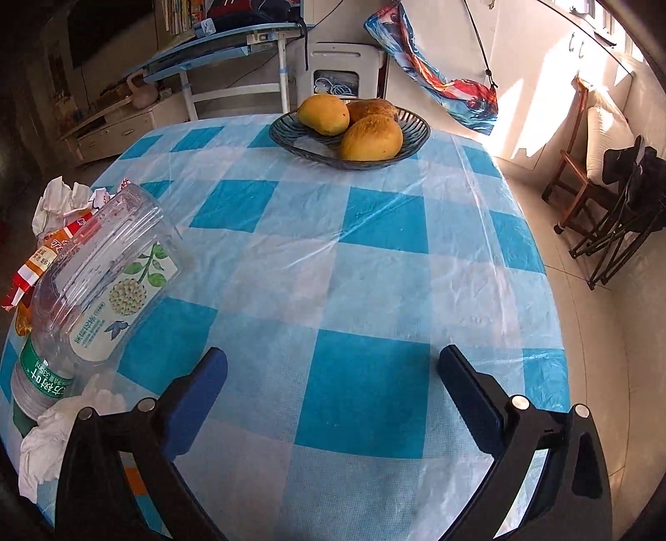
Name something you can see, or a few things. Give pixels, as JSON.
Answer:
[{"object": "bottle", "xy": [100, 283]}, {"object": "white tissue", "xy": [46, 441]}, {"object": "folded black chair", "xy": [642, 186]}]

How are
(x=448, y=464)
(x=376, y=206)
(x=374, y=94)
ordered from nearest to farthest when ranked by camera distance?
(x=448, y=464)
(x=376, y=206)
(x=374, y=94)

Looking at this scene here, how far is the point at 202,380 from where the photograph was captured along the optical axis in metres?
0.083

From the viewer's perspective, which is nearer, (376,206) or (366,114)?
(376,206)

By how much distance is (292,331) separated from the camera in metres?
0.121

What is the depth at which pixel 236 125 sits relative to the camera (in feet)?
0.835

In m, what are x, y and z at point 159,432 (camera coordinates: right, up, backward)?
(-0.052, -0.046, -0.053)

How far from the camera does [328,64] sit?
2.558ft

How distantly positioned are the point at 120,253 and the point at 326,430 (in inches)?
4.82

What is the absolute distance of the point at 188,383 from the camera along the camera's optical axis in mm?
76

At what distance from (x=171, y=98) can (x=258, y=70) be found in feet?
1.697

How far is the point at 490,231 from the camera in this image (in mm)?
158

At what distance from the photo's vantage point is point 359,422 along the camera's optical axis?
0.097 metres

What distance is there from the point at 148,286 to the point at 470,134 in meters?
1.243

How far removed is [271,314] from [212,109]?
1721 millimetres

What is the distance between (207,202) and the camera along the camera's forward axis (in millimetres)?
176

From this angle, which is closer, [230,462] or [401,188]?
[230,462]

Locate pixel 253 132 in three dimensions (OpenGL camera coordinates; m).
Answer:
(-0.088, 0.163, -0.240)
